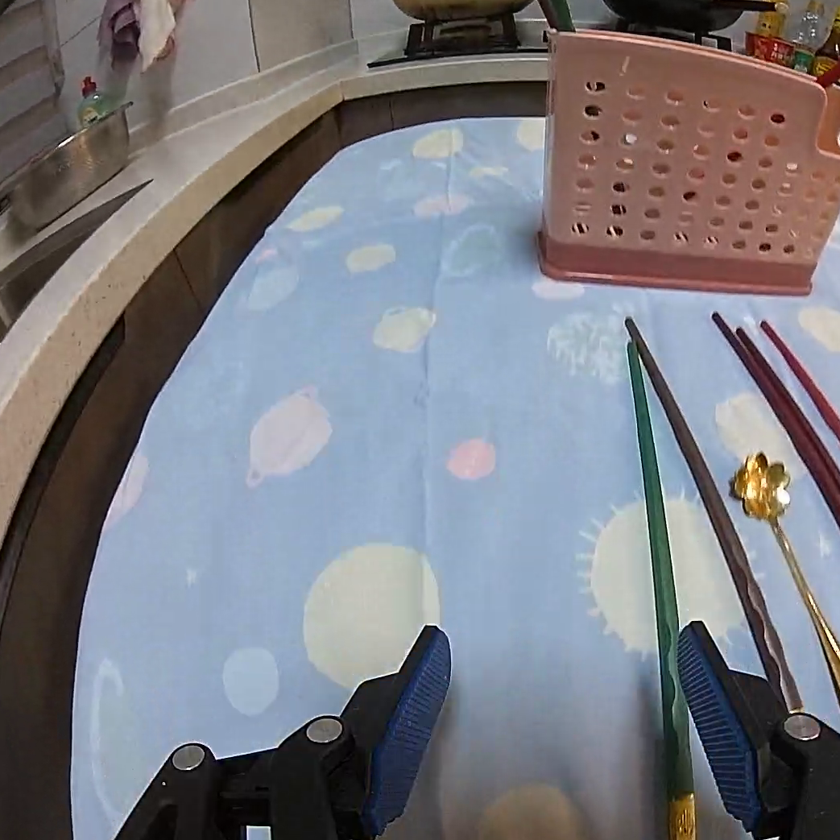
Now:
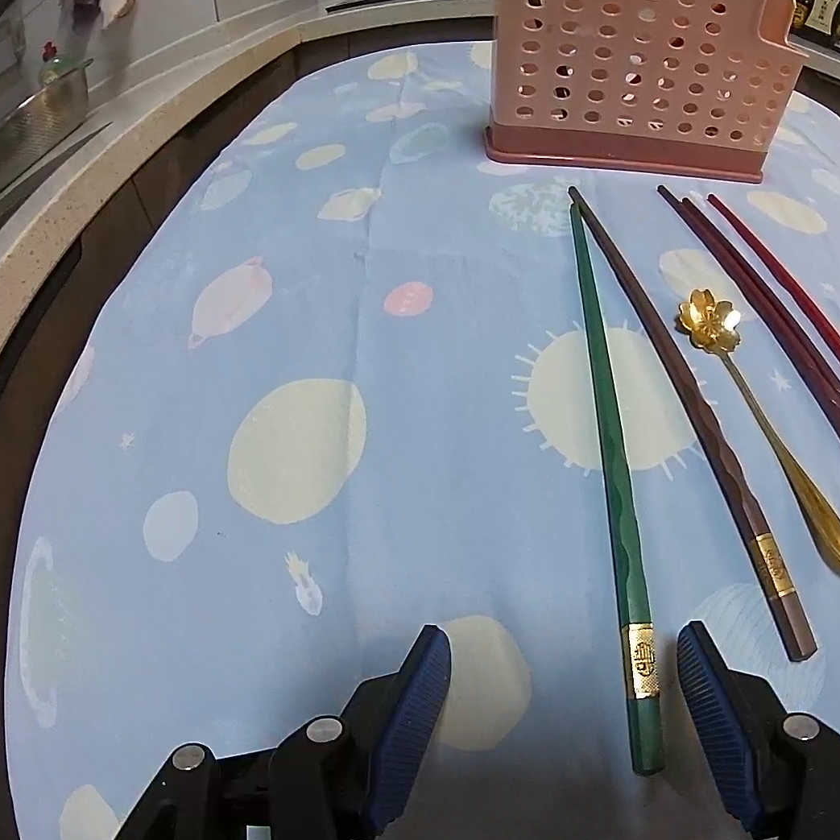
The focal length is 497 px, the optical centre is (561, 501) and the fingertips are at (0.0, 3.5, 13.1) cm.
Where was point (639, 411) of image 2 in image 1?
[694, 592]
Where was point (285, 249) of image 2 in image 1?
[341, 376]
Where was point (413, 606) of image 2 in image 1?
[485, 773]
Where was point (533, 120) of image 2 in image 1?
[588, 238]
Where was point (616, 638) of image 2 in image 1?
[663, 807]
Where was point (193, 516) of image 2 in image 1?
[273, 677]
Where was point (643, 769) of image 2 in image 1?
out of view
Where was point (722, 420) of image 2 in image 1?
[768, 595]
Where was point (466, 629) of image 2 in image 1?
[532, 795]
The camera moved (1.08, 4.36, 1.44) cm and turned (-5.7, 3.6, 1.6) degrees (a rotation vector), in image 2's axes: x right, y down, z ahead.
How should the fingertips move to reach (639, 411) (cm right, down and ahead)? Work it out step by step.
In image 1: (694, 592)
Lens distortion: small
Without the rotation = (694, 592) rotated by (5.7, -3.6, -1.6) degrees = (661, 537)
Shift in y = 537 − 411 = 126 px
Pixels from centre = 537 − 501 = 36 px
Depth = (focal length × move down − pixels from centre × move ahead) ÷ shift = (497 × 4.36 − 36 × 1.44) ÷ 126 = (2166.92 − 51.84) ÷ 126 = 2115.08 ÷ 126 = 16.8 cm
Right of the camera = (x − centre x) × depth ÷ focal length = (639 − 561) × 16.8 ÷ 497 = 2.6 cm
Down from the camera = (y − centre y) × depth ÷ focal length = (411 − 501) × 16.8 ÷ 497 = -3.0 cm
From the fingertips = (right, down, depth) − fingertips = (2.6, -3.0, 16.8) − (0.0, 3.5, 13.1) = (2.6, -6.5, 3.7) cm
Is that point where the fingertips would close? no
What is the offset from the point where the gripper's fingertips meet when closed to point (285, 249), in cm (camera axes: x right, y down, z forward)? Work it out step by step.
In image 1: (341, 376)
Lens distortion: too large to triangulate
Depth by eye ≈ 18.7 cm
Right of the camera ≈ -13.1 cm
Down from the camera ≈ -12.0 cm
From the fingertips = (right, down, depth) − fingertips = (-13.1, -12.0, 18.7) − (0.0, 3.5, 13.1) = (-13.1, -15.5, 5.6) cm
Is that point where the fingertips would close? no
